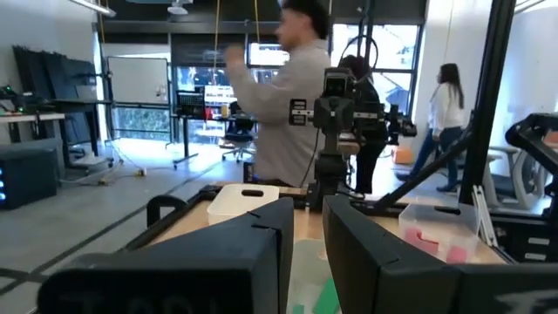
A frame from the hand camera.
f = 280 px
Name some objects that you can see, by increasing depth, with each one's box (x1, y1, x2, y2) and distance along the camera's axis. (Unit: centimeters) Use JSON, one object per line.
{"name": "white plastic bin", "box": [287, 240, 331, 314], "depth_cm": 46.7}
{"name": "pink block", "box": [446, 246, 467, 263], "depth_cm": 53.4}
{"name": "clear plastic bin", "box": [398, 204, 480, 263], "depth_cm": 68.8}
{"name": "white plastic bin", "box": [208, 184, 280, 225], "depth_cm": 72.1}
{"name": "office chair", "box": [485, 147, 547, 209], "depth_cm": 200.7}
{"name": "black computer case", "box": [0, 149, 58, 209], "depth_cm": 275.9}
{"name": "office chair", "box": [65, 115, 86, 160], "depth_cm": 403.4}
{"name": "office chair", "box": [222, 101, 254, 162], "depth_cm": 410.6}
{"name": "computer monitor", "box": [204, 85, 237, 106], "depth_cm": 418.7}
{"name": "computer monitor", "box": [249, 43, 289, 66], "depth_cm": 462.2}
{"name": "whiteboard", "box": [108, 57, 168, 105], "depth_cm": 470.5}

